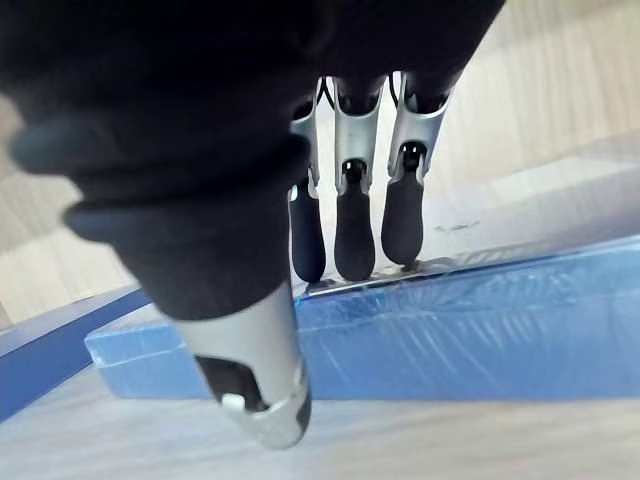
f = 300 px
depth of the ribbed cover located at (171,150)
about 45 mm
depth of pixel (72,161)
about 47 mm
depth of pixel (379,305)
about 116 mm
